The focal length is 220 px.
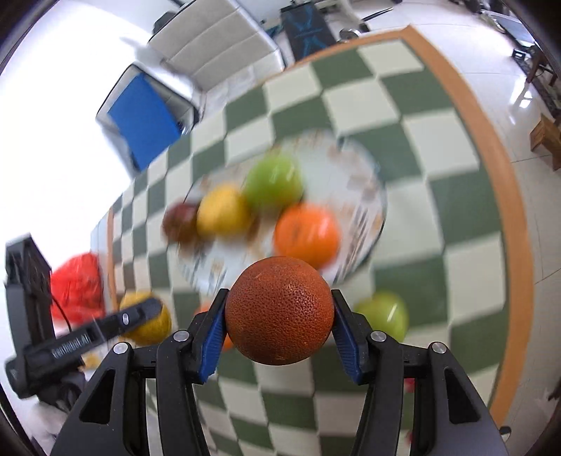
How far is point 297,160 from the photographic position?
0.224 metres

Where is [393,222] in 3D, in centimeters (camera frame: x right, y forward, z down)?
(11.1, 18.8, -1.5)

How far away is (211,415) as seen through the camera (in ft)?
0.921

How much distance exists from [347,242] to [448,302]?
4.85 inches

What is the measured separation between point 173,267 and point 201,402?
0.844ft

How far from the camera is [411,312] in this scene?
0.565ft

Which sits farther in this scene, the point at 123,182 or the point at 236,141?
the point at 123,182

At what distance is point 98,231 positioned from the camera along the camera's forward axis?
583 millimetres

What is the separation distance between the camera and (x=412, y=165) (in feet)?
0.591

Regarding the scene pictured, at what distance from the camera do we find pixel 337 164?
20.5 centimetres

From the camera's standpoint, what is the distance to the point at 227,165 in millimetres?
291

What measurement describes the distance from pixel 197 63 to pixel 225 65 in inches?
4.89

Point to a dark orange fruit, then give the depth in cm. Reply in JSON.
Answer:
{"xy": [279, 310], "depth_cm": 8.4}

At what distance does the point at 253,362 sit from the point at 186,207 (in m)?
0.212

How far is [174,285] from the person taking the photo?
330mm

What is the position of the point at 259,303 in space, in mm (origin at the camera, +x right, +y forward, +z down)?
(-8, 86, 27)

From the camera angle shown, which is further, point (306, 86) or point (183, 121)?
point (183, 121)

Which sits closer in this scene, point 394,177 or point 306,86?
point 394,177
